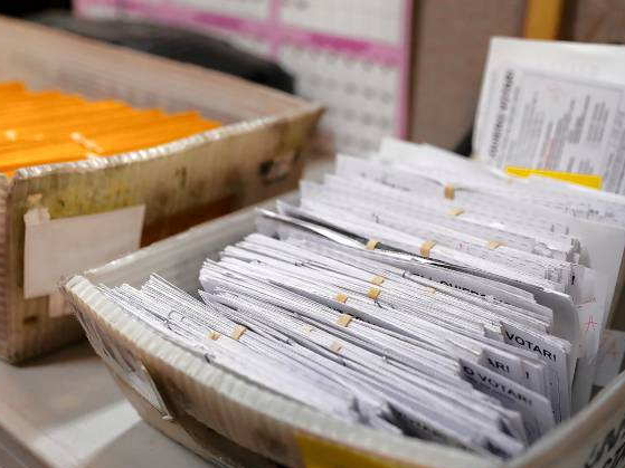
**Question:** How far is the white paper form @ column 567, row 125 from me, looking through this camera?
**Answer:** 104.7cm.

